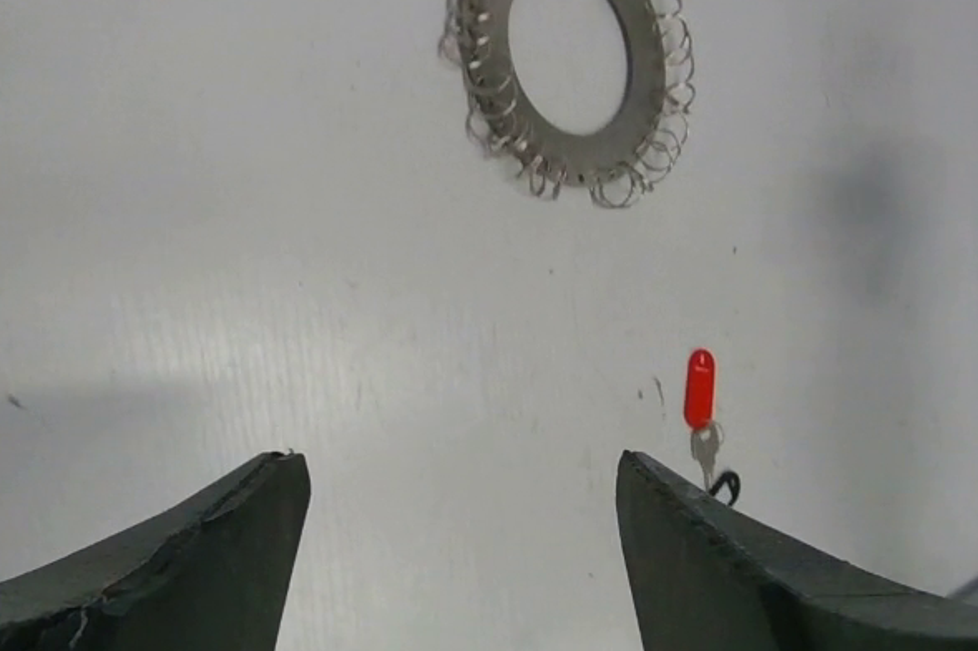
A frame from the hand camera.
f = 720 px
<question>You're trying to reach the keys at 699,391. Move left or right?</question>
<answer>right</answer>
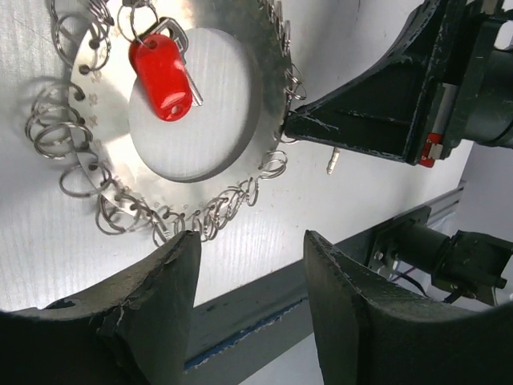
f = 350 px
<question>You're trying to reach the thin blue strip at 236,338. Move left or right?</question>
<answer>left</answer>
